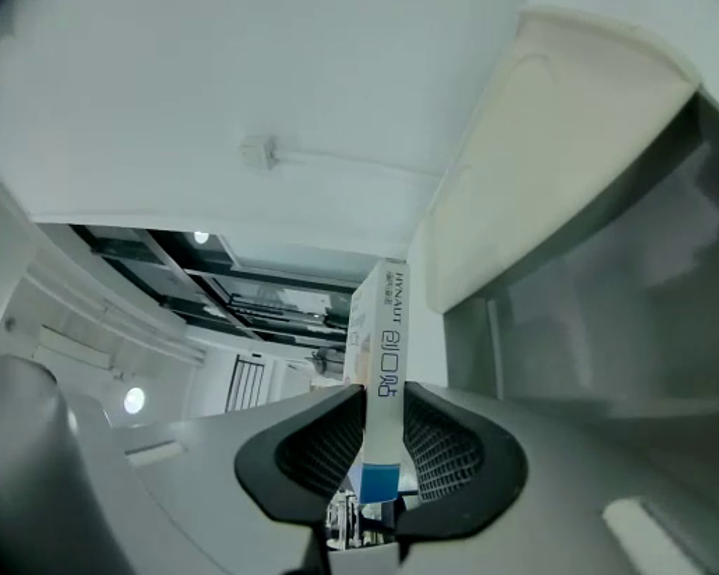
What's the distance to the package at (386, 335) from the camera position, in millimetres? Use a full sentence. The package at (386, 335) sits 112 millimetres from the camera.
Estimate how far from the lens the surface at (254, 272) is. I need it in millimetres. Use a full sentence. The surface at (254, 272) lies at roughly 1731 millimetres from the camera.
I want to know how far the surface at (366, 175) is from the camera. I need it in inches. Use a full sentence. The camera is separated from the surface at (366, 175) by 21.6 inches.
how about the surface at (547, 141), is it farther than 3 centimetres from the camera Yes.
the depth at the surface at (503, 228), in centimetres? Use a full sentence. In camera coordinates, the surface at (503, 228) has a depth of 11.4 centimetres.
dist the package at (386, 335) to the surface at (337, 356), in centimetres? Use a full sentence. From the package at (386, 335) to the surface at (337, 356) it is 324.3 centimetres.
